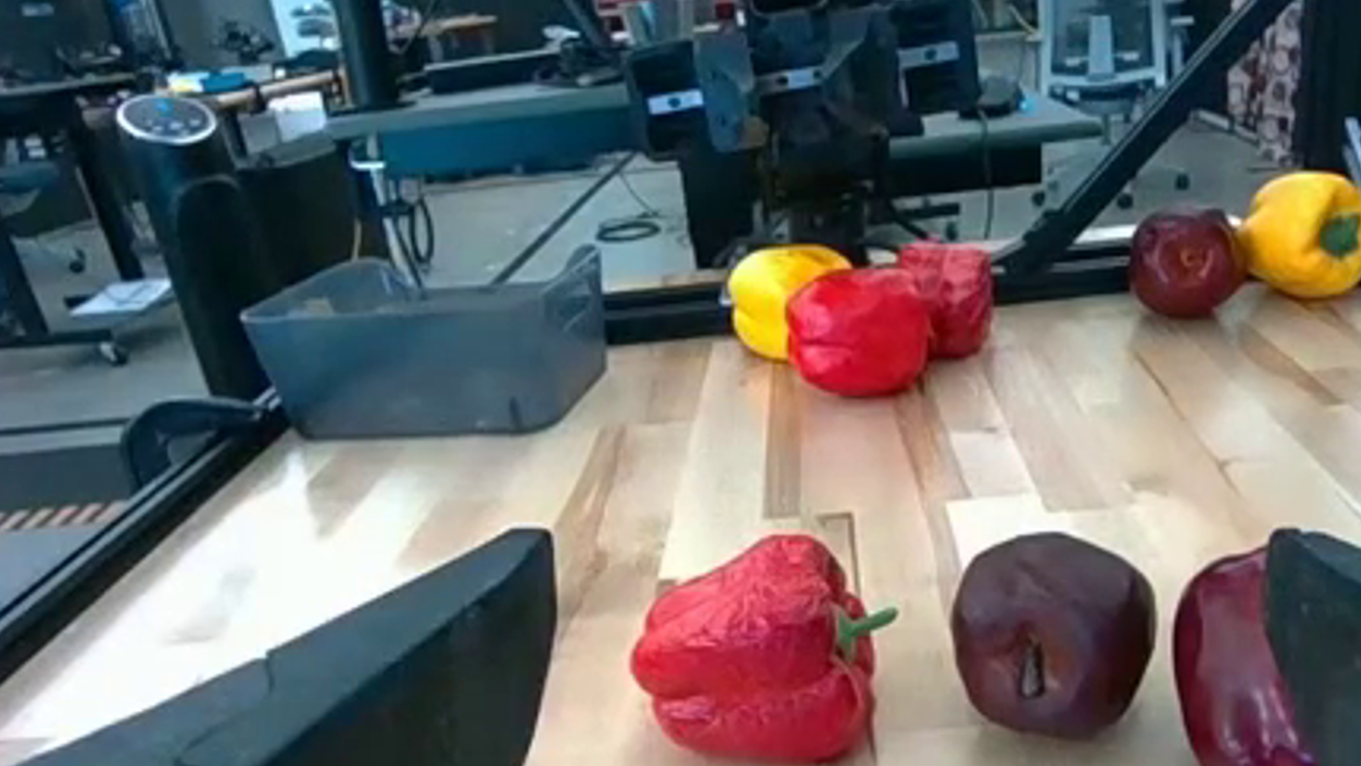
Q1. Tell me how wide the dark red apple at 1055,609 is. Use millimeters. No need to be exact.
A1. From the image, the width of the dark red apple at 1055,609 is estimated at 60 millimeters.

